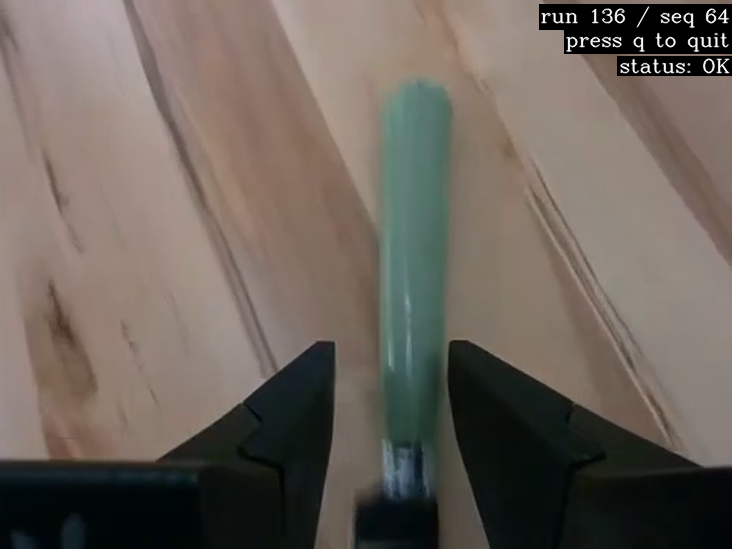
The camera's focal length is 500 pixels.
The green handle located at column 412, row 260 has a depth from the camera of 102mm.
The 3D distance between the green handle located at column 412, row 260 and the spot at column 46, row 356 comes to 75mm.
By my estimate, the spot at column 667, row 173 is 123mm from the camera.
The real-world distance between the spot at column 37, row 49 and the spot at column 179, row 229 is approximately 63mm.
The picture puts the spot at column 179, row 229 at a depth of 106mm.
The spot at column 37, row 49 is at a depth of 120mm.
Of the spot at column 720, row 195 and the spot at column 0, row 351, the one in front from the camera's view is the spot at column 0, row 351.
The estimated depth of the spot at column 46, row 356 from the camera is 95mm.
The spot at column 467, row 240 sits 112mm from the camera.
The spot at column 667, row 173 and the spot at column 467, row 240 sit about 56mm from each other.
